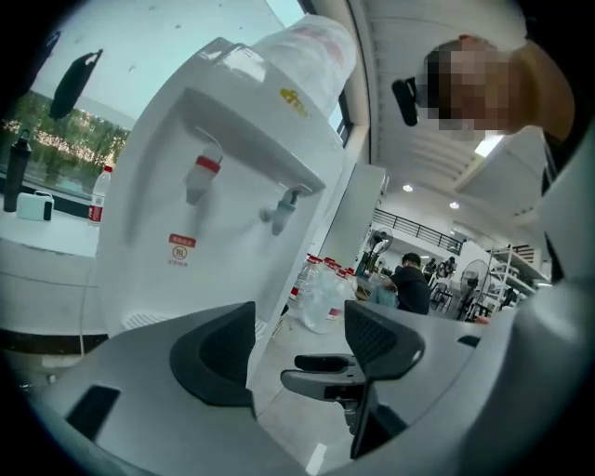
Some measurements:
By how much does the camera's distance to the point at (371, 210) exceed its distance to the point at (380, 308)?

approximately 1.500m

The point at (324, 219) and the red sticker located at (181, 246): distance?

approximately 1.656m

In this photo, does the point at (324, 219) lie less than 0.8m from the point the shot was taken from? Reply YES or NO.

NO

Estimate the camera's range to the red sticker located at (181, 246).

approximately 0.153m

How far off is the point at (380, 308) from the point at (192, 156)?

approximately 0.232m

